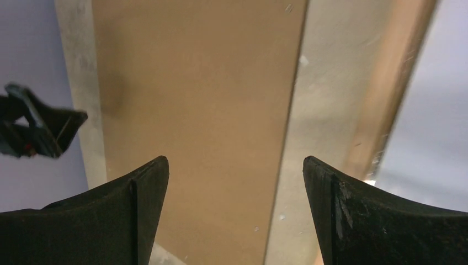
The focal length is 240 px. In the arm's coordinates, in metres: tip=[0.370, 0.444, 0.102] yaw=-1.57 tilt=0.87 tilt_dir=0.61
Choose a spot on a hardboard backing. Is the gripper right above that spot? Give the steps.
Hardboard backing: pixel (197, 57)
Where the gripper would land: (288, 137)
Offset right in the image ~ -0.101 m
Offset up in the image ~ 0.073 m
Image right, in the arm's axes = (cos(yaw), sin(yaw)) = (cos(-1.57), sin(-1.57)) = (0.001, -1.000)
Image up, in the arm's axes = (-sin(yaw), cos(yaw)) = (1.000, 0.001)
Move = offset right * image right + offset up * image up = -0.101 * (0.001, -1.000) + 0.073 * (1.000, 0.001) = (0.073, 0.101) m
New position = tip + move = (0.370, 0.444) + (0.073, 0.101) = (0.443, 0.545) m
Length of the move = sqrt(0.073**2 + 0.101**2) = 0.125 m
Lined up (within 0.02 m)? 0.125 >= 0.02, so no
